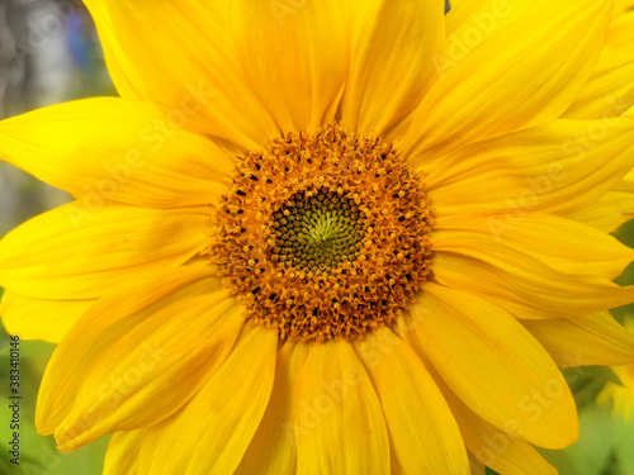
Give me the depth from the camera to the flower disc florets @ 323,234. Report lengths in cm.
28.6 cm.

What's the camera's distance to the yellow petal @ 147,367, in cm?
27.4 cm.

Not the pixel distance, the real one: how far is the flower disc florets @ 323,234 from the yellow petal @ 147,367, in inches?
2.6 in.

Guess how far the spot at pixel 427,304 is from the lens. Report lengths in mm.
282 mm.

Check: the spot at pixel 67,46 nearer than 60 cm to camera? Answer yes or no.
Yes.

